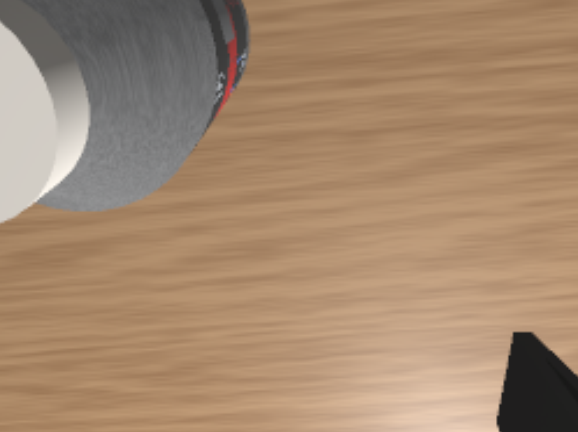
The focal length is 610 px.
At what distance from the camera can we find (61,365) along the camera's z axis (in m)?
0.265

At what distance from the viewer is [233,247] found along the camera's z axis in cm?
24.5

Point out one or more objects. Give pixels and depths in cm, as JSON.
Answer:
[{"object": "bottle", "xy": [5, 87], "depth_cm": 8.0}]

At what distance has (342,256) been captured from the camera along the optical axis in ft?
0.805

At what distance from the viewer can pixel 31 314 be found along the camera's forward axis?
10.12 inches

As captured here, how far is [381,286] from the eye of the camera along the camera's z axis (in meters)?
0.249
